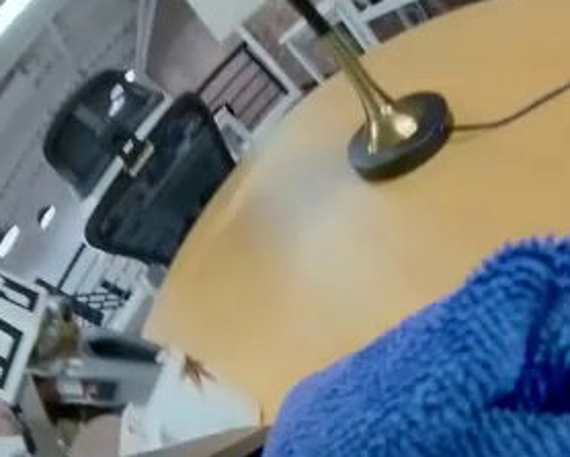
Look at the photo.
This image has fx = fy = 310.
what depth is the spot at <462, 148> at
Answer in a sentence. In camera coordinates, the spot at <462, 148> has a depth of 27.1 cm.
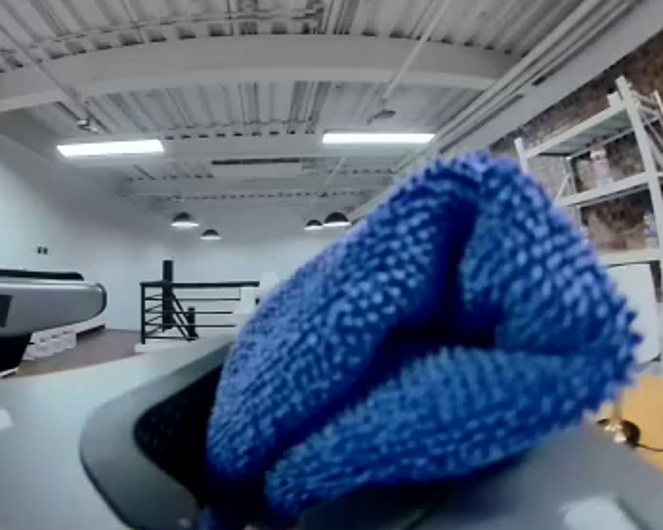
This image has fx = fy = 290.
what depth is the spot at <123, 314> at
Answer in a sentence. In camera coordinates, the spot at <123, 314> has a depth of 377.7 cm.
